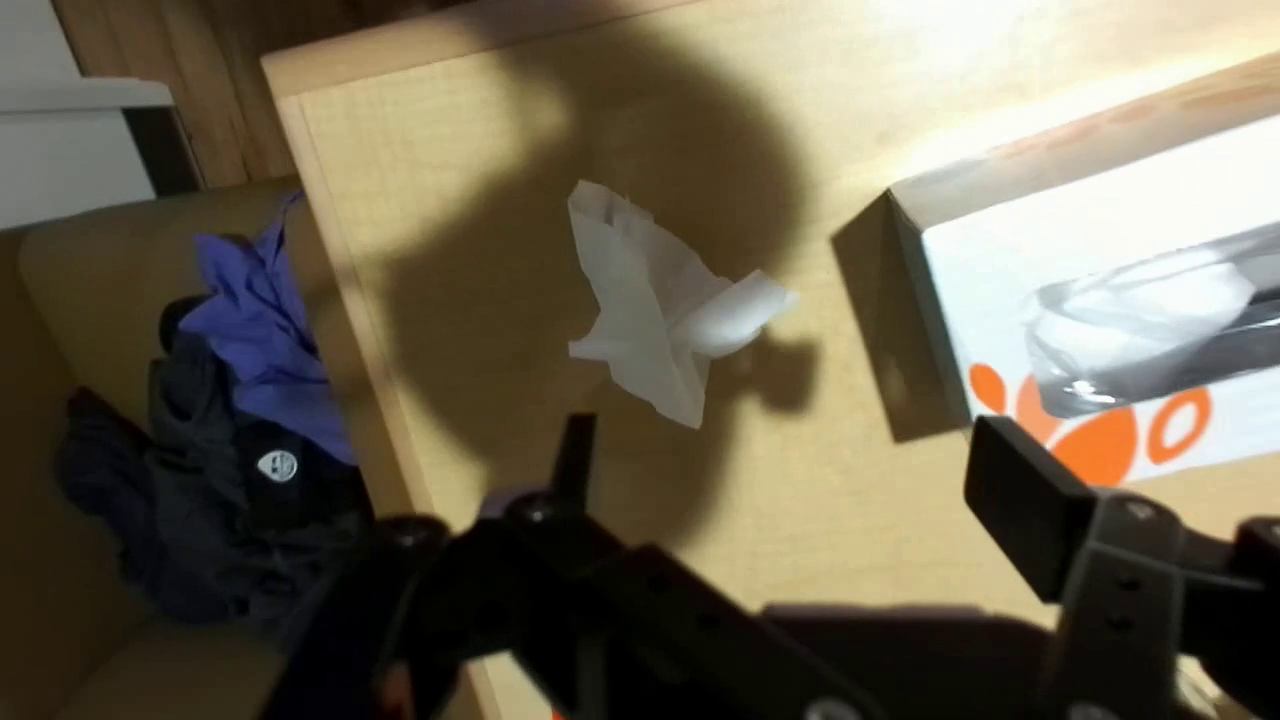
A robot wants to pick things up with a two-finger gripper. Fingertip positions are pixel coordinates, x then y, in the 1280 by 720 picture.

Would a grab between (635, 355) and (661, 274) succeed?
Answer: No

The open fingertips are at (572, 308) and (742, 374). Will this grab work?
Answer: Yes

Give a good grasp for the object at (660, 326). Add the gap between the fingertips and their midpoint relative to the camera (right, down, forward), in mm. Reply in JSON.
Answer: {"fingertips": [[614, 399], [686, 222]], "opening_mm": 84, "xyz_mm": [1, -19, 303]}

